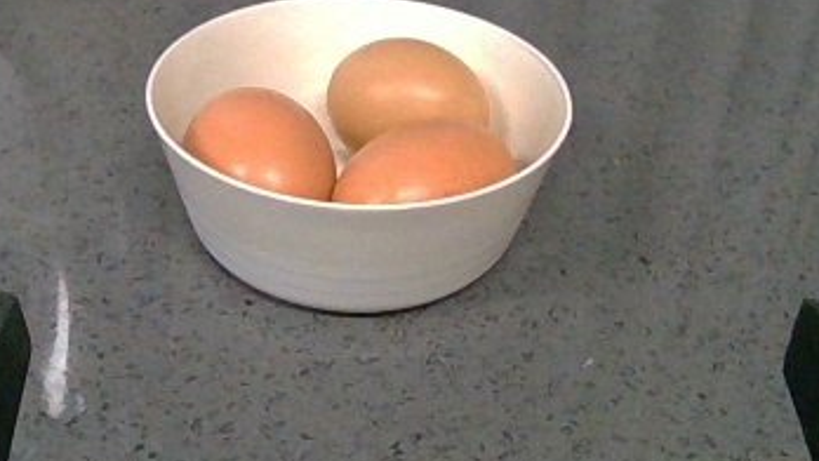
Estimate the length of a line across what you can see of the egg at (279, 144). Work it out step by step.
Real size ≈ 4.2 cm
Endpoints: (199, 112), (334, 166)
Size in pixels = √((334 − 199)² + (166 − 112)²) = 145 px
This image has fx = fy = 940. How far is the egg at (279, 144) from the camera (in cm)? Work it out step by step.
Distance from the camera = focal length × real size ÷ size in pixels = 940 × 4.2 ÷ 145 = 27.2 cm
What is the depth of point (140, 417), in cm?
22.3
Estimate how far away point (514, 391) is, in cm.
23.2
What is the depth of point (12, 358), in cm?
9.7
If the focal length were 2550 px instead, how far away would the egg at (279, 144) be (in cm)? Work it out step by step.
Distance from the camera = focal length × real size ÷ size in pixels = 2550 × 4.2 ÷ 145 = 73.9 cm
